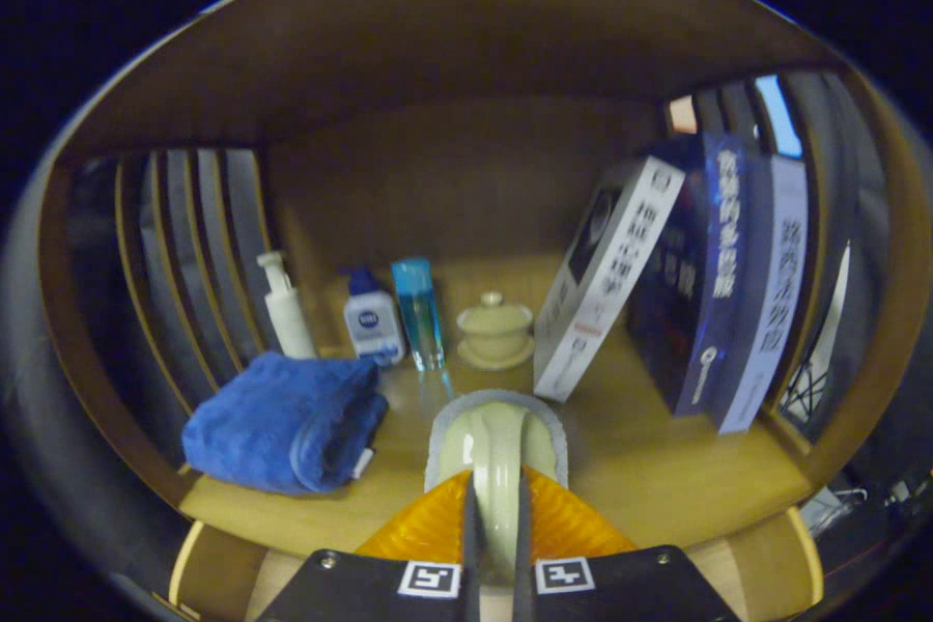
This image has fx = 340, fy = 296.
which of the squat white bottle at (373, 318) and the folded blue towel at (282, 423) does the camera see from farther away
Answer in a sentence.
Between the squat white bottle at (373, 318) and the folded blue towel at (282, 423), the greater distance from the camera belongs to the squat white bottle.
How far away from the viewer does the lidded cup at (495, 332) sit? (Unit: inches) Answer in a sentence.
From the viewpoint of this photo, the lidded cup at (495, 332) is 13.4 inches away.
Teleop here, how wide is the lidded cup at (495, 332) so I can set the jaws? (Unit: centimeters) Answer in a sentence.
The width across the lidded cup at (495, 332) works out to 7.6 centimeters.
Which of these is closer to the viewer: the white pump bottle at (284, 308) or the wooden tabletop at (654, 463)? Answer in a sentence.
Of the wooden tabletop at (654, 463) and the white pump bottle at (284, 308), the one nearer the lens is the wooden tabletop.
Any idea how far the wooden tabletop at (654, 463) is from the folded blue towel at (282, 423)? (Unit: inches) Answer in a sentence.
The 3D distance between the wooden tabletop at (654, 463) and the folded blue towel at (282, 423) comes to 11.2 inches.
